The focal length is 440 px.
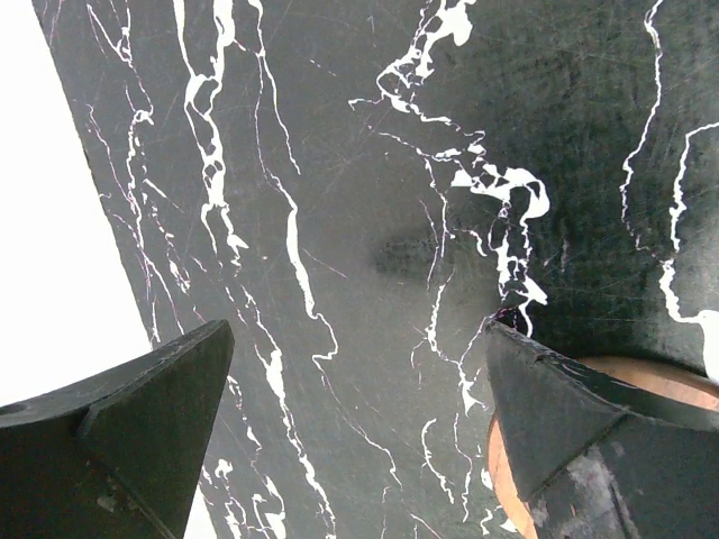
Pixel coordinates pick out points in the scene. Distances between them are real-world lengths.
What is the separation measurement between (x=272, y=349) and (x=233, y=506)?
0.14 metres

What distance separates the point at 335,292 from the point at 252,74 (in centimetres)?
9.5

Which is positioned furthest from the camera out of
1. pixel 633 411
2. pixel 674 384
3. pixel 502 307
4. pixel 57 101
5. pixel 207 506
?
pixel 207 506

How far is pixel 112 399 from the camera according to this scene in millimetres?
80

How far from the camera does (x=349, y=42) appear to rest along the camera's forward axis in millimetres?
150

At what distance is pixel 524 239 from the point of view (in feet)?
0.45

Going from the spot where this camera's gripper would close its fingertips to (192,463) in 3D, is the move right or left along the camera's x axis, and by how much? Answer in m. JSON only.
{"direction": "left", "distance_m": 0.043}

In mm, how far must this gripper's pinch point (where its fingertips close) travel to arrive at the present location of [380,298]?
28

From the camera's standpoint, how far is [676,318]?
12.1 cm

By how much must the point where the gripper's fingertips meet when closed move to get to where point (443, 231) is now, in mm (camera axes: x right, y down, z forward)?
(30, -34, 2)

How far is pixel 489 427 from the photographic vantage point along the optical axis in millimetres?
163

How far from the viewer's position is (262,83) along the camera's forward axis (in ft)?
0.57

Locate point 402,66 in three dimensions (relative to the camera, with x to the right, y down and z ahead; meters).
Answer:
(0.014, -0.068, 0.142)

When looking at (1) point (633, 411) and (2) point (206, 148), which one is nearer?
(1) point (633, 411)

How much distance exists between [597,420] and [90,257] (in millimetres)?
308

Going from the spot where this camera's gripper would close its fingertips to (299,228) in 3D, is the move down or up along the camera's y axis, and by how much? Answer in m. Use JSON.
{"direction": "up", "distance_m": 0.038}

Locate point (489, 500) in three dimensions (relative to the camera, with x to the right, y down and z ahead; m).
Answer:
(0.051, 0.091, 0.174)

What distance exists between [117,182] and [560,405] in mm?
254

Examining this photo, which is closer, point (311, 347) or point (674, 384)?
point (674, 384)

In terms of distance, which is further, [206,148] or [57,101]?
[57,101]

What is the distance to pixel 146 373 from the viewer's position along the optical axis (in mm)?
94

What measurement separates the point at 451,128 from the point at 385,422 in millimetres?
124

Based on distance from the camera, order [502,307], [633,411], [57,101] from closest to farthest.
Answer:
[633,411] → [502,307] → [57,101]

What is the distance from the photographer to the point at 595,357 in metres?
0.13

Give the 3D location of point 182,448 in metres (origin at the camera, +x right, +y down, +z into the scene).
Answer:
(-0.045, 0.044, 0.110)

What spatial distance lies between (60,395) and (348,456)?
15.3 centimetres

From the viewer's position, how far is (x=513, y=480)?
119 millimetres
